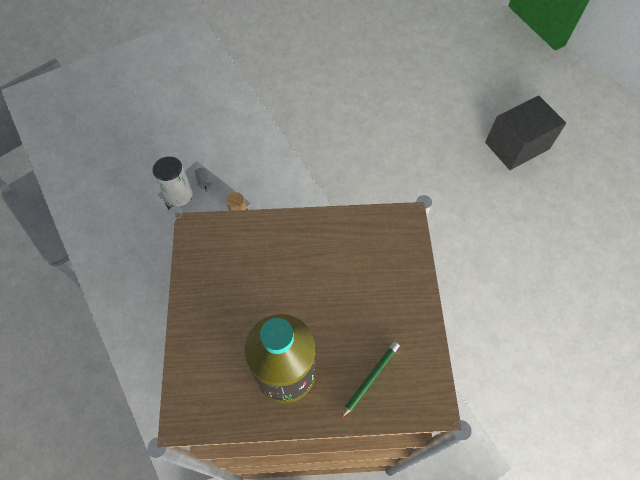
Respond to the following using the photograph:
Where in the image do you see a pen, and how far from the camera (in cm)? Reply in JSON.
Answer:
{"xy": [370, 378], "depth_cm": 61.0}

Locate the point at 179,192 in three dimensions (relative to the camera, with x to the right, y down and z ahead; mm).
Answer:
(-325, -110, 1240)

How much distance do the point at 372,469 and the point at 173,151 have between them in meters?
1.020

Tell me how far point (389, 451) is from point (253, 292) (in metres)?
0.415

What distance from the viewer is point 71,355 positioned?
2.197 m

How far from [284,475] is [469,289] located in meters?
1.400

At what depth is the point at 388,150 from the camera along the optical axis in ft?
8.746

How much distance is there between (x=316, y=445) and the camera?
2.428ft

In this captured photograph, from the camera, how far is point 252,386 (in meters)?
0.614

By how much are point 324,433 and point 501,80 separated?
8.864 feet

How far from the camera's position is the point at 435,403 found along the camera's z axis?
1.988 feet

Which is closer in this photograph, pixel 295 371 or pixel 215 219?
pixel 295 371

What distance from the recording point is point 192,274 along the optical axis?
0.676 metres

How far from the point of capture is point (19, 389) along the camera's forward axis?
2135mm

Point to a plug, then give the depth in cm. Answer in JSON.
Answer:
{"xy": [202, 178], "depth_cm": 129.8}

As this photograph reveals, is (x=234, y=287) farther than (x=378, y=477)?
No

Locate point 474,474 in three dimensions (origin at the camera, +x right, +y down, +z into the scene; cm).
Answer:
(34.1, 51.8, 118.4)

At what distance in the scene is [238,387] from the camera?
613 mm
